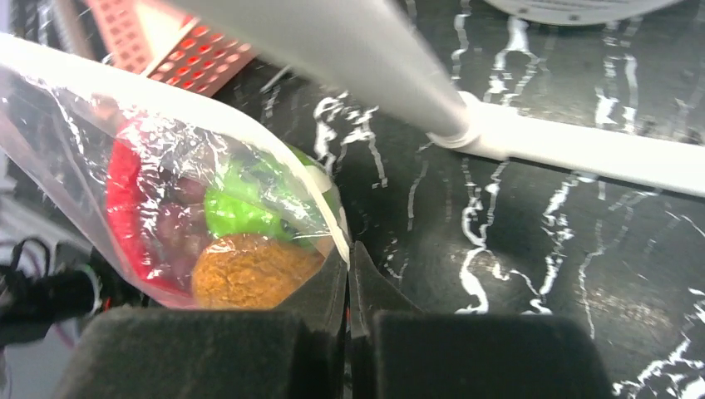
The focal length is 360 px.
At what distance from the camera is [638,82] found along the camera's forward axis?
0.208 m

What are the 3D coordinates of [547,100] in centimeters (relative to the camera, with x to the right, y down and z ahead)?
(12.5, -6.6, 23.0)

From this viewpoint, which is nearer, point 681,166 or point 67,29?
point 681,166

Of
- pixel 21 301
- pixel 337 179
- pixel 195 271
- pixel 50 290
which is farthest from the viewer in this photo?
pixel 50 290

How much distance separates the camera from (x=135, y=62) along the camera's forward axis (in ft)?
1.184

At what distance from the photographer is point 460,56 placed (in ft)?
0.826

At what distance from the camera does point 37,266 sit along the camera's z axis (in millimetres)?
545

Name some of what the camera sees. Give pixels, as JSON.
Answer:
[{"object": "zipper strip", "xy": [166, 91]}]

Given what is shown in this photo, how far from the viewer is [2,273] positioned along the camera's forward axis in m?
0.375

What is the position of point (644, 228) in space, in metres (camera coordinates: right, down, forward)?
(0.173, 0.015, 0.212)

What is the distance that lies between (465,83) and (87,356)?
0.261 metres

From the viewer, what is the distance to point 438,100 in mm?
138

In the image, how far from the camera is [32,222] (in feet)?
1.792

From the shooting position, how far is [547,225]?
23.5cm

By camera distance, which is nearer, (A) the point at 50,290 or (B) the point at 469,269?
(B) the point at 469,269

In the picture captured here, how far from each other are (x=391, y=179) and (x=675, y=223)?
17.6 centimetres

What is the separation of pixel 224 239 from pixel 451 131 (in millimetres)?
126

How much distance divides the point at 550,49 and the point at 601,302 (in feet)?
0.536
